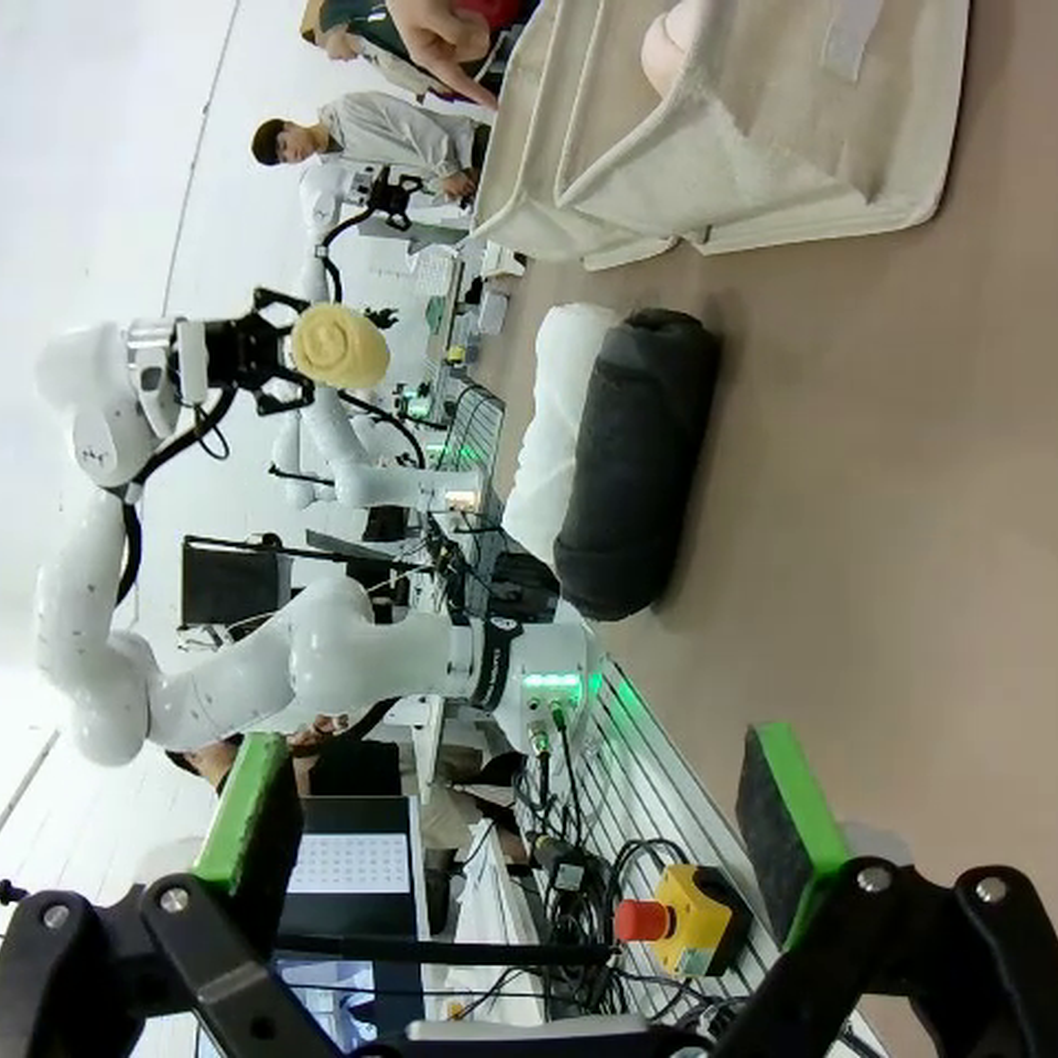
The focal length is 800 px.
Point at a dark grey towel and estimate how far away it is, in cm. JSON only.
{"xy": [633, 455], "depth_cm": 50.5}
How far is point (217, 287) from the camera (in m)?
3.903
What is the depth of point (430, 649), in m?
1.019
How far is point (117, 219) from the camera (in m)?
3.662
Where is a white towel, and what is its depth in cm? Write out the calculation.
Pixel: (552, 419)
Opposite edges: (521, 543), (584, 304)
Size in pixels = √((584 - 521)² + (543 - 304)²) = 247 px
Physical size ≈ 21.0 cm
Depth = focal length · physical size / size in pixels = 800 · 21.0 / 247 = 68.0 cm
